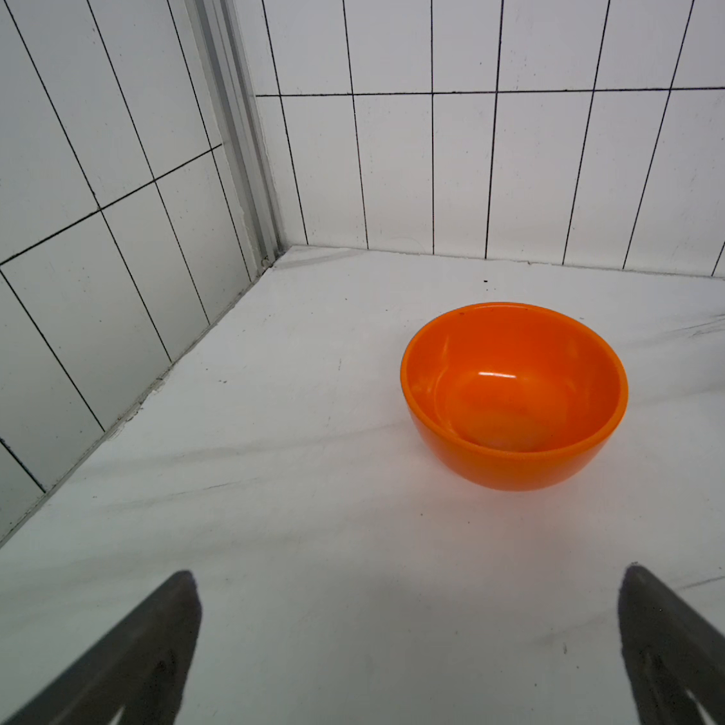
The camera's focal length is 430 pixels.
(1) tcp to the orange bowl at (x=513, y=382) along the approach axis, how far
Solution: ~16.4 cm
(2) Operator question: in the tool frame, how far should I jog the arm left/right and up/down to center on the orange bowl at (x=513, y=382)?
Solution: right 7.5 cm, then down 5.3 cm
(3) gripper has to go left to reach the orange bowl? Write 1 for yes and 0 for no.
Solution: 0
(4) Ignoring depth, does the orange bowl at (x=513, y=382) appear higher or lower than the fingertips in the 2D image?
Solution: higher
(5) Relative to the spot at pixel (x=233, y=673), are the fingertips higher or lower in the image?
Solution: higher
